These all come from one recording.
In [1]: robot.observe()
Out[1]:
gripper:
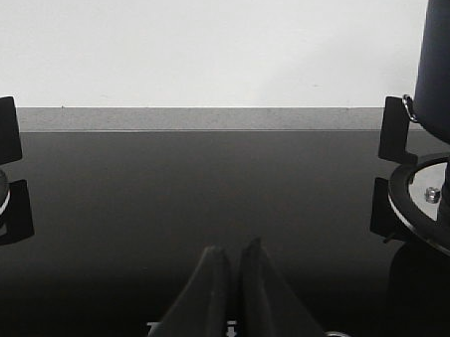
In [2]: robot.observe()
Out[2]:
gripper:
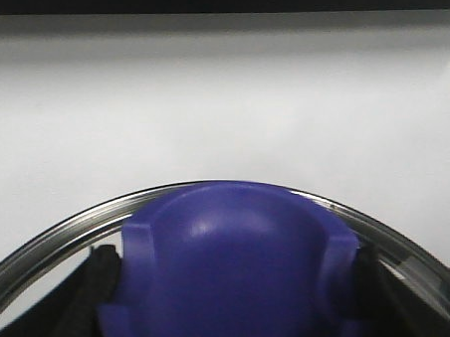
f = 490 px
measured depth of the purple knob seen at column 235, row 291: 12.1 centimetres.
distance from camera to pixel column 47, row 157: 37.5 centimetres.
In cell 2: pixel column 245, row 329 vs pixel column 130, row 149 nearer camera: Pixel column 245, row 329.
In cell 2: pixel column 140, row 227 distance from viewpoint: 11.7 centimetres.
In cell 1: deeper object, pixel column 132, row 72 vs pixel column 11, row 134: Pixel column 132, row 72.
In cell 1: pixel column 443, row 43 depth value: 26.3 centimetres.
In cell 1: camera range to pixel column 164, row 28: 52.0 centimetres.
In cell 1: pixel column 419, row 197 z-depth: 32.9 centimetres.
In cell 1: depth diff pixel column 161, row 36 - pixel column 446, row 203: 21.3 centimetres.
